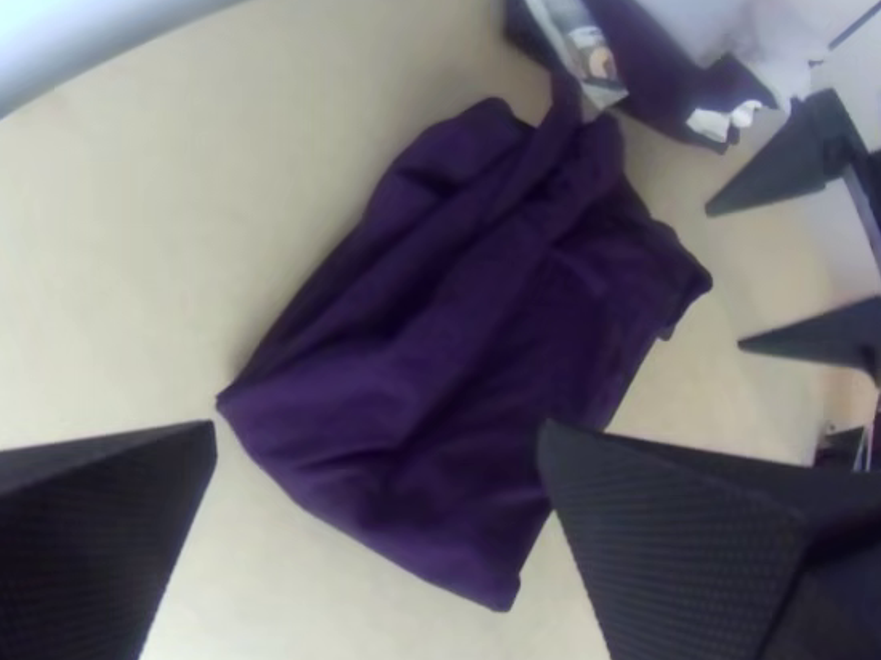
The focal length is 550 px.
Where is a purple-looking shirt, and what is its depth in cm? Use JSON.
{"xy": [462, 337], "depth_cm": 26.3}
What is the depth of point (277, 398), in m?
0.256
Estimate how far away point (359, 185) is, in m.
0.351
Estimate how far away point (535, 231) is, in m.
0.288
